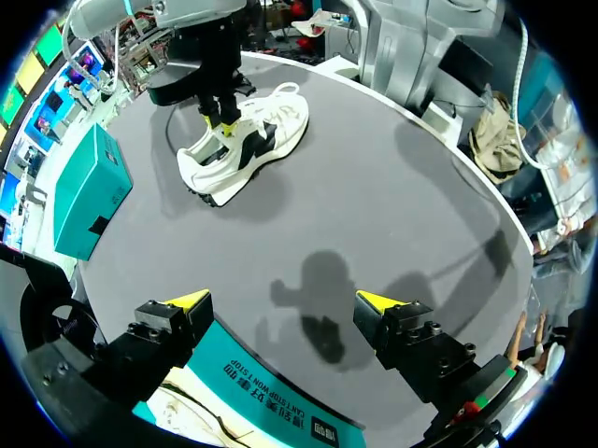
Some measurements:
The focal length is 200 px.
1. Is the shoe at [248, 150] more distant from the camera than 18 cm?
Yes.
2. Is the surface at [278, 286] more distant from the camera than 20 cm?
Yes.
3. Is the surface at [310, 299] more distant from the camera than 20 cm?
Yes.
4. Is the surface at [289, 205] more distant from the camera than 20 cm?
Yes.
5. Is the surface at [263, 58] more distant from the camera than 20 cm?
Yes.
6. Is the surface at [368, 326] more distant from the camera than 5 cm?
Yes.
